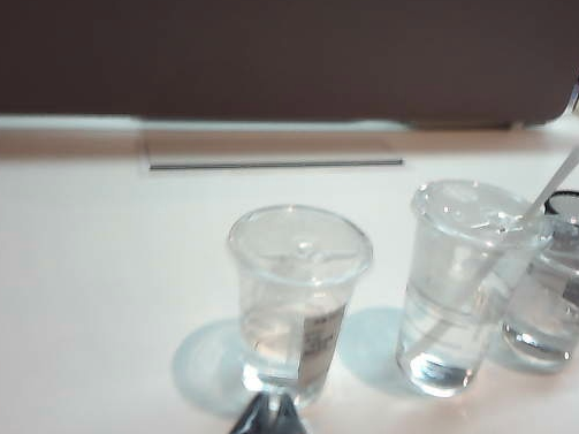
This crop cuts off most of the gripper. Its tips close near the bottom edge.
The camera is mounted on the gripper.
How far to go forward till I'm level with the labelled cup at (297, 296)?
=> About 18.6 centimetres, forward only.
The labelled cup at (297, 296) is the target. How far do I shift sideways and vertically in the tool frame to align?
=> To center the labelled cup at (297, 296) on the tool axis, the gripper moves 0.9 centimetres left and 12.3 centimetres down.
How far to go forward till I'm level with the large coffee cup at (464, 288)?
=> About 22.1 centimetres, forward only.
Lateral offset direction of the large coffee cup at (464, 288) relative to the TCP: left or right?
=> Easy: right.
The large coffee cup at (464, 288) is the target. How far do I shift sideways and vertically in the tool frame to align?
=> Move the gripper 10.3 centimetres right and 14.3 centimetres down.
